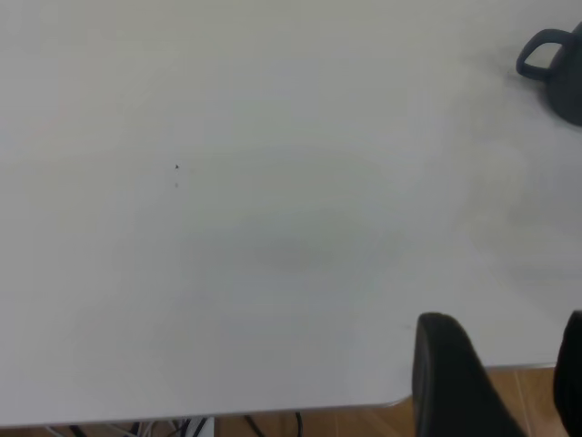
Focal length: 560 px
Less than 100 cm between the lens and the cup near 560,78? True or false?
True.
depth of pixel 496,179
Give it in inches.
Approximately 21.4 in.
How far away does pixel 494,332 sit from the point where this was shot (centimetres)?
Approximately 48.0 cm.
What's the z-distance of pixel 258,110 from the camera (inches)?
Approximately 22.9 in.
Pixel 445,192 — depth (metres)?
Approximately 0.538 m.
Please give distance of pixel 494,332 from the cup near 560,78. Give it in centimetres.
Approximately 25.9 cm.
